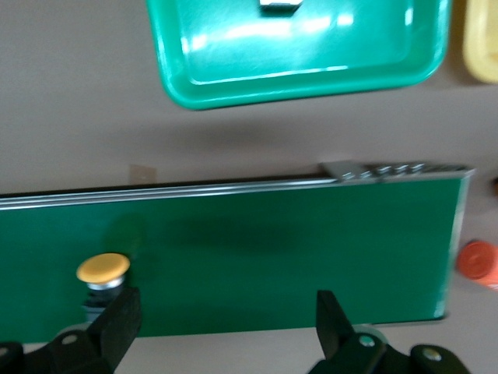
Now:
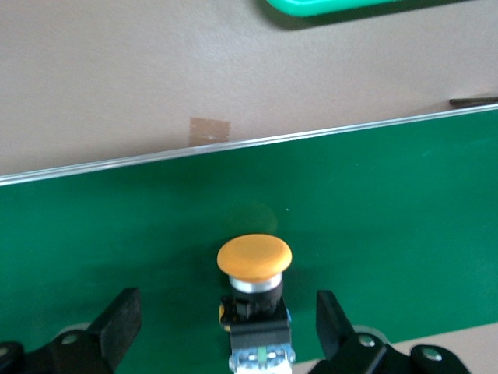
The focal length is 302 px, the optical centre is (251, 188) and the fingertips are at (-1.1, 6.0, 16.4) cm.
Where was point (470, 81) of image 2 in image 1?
[336, 151]
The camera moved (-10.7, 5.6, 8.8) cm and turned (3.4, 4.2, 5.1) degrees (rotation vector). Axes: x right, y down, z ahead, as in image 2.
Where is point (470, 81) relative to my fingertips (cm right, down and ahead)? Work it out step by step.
Same point in image 1: (336, 151)
Lens distortion: small
Corrected for the turn = (336, 151) rotated by (-3.4, -4.2, -5.1) degrees = (309, 163)
Shift in x = 309 - 470 = -161 px
Pixels from centre = 309 - 251 = 58 px
Depth = (focal length × move right - pixels from centre × move ahead) / shift = (302 × (-10.7) - 58 × 8.8) / (-161) = (-3231.4 - 510.4) / (-161) = -3741.8 / (-161) = 23.2 cm
Right of the camera ≈ 17.1 cm
Down from the camera ≈ -8.3 cm
Offset = (right, down, depth) - fingertips = (17.1, -8.3, 23.2) - (-1.1, 6.0, 16.4) = (18.2, -14.3, 6.8) cm
Would closing now pinch that exact spot? no
